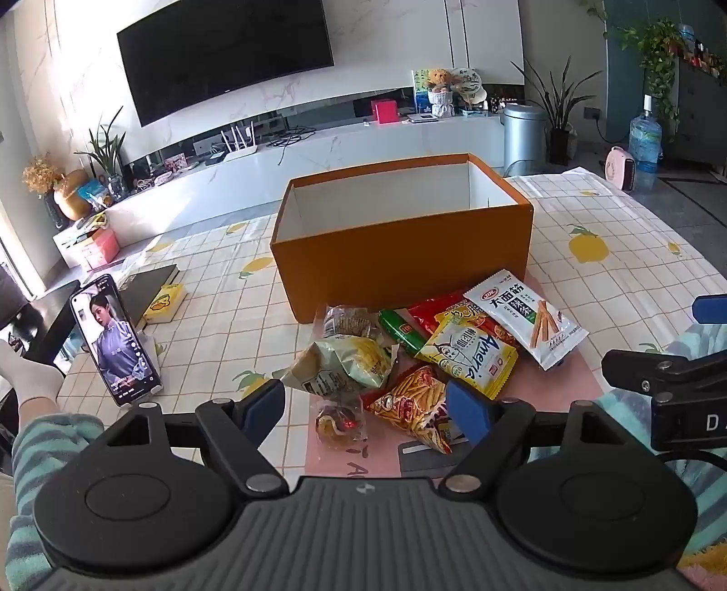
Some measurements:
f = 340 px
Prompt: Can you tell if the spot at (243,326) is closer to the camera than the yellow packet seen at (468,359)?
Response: no

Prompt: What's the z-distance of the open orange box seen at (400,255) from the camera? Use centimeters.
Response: approx. 34.5 centimeters

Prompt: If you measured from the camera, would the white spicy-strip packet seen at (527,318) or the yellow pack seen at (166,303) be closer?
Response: the white spicy-strip packet

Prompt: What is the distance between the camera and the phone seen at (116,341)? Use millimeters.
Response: approx. 310 millimeters

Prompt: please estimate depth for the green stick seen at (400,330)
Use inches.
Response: approx. 13.6 inches

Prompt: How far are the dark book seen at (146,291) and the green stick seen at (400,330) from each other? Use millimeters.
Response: approx. 436 millimeters

